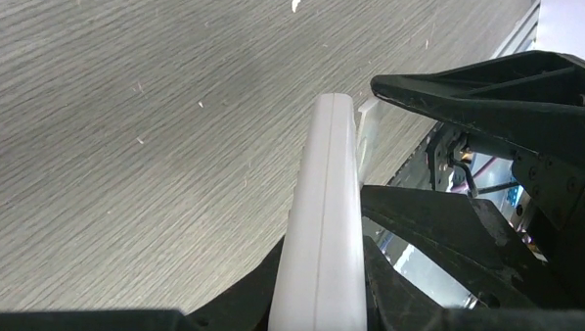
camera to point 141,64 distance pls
The camera is 183mm from point 141,64.
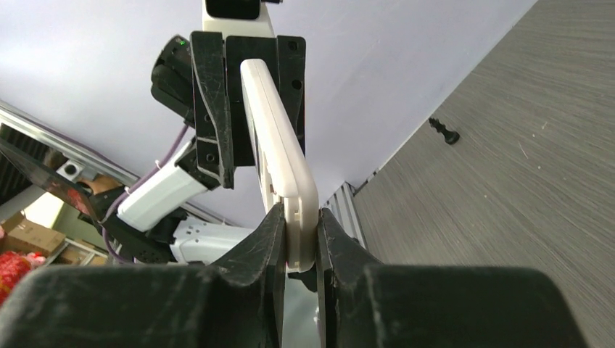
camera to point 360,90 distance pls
The camera is 709mm from point 360,90.
